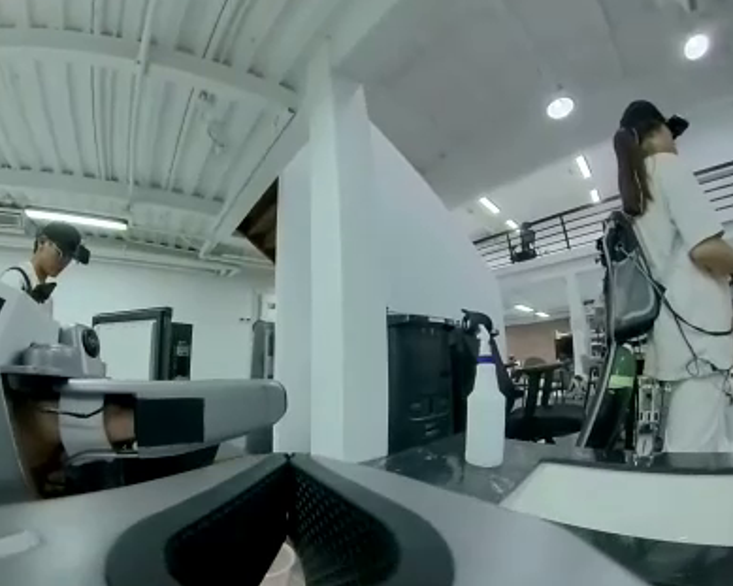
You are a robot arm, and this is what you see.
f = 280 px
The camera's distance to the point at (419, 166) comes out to 6.6 meters.
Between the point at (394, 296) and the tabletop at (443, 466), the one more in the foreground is the tabletop at (443, 466).
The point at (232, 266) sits 3.8 meters from the camera.
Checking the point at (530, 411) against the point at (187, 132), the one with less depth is the point at (530, 411).
